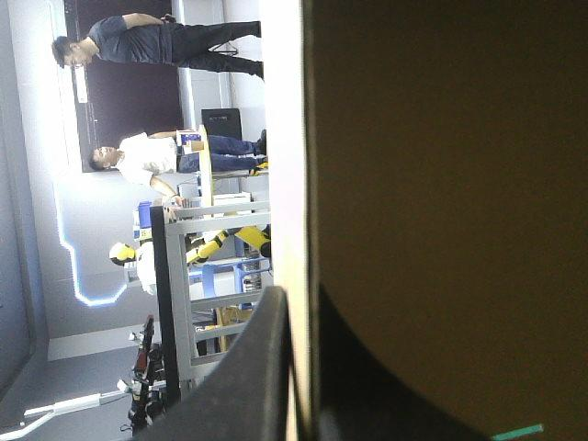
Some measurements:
Guess how far the surface at (199, 407) is from the lens. -> 7 centimeters.
Checking: how far is the surface at (44, 253) from my camera right now? -> 464 centimeters.
At what distance from the camera does the surface at (79, 290) appear? -> 469 centimeters.
What's the z-distance of the surface at (164, 70) from the camera? -> 491 centimeters.
Distance from camera to the surface at (42, 246): does it exceed 600 centimeters? Answer yes or no. -> No.
Does the camera see the surface at (140, 119) at a greater distance than the surface at (23, 364)? Answer yes or no. -> Yes.
Give an estimate of the distance between the surface at (42, 246) and the surface at (199, 407). -> 523 centimeters.
